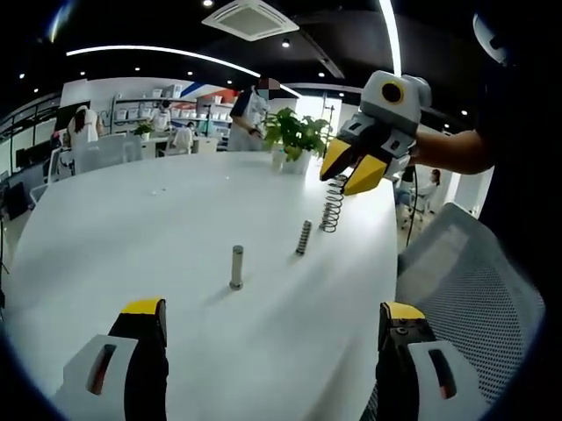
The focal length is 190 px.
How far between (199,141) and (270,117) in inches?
92.29

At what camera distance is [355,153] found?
0.168m

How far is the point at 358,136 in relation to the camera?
0.165 m

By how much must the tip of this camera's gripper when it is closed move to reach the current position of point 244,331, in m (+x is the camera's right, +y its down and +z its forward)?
(-0.037, 0.054, 0.044)

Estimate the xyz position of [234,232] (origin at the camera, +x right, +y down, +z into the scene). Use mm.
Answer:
(-76, 26, 324)

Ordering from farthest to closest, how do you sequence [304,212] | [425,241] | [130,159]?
[130,159]
[304,212]
[425,241]

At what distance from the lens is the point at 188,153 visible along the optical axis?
2.519 metres

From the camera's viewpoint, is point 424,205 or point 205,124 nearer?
point 424,205

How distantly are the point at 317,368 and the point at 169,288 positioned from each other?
0.183 meters

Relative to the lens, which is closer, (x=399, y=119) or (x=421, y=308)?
(x=399, y=119)

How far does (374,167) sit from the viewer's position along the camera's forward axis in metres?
0.136

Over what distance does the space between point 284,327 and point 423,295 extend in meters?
0.226

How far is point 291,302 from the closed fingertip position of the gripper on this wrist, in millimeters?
99

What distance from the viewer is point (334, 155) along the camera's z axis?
150 millimetres

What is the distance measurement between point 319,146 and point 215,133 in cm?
385.2

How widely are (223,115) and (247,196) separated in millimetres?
4904

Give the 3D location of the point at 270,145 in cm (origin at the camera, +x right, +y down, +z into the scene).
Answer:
(-3.6, -38.7, 92.6)

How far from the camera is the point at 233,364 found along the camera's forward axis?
123mm

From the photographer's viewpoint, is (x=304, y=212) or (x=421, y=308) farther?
(x=304, y=212)

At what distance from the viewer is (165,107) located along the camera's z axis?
359.0 cm

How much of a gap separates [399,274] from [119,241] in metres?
0.544

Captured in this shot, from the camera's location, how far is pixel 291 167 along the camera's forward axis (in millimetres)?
899

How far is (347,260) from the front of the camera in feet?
0.979

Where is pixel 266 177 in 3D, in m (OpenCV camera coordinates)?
(-0.045, -0.164, 0.733)

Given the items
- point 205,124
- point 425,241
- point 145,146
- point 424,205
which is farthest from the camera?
point 205,124

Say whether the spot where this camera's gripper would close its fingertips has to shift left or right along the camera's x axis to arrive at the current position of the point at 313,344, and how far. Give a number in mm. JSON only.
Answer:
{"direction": "right", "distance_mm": 33}

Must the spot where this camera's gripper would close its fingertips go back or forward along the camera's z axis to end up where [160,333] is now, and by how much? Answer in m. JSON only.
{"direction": "back", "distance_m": 0.051}
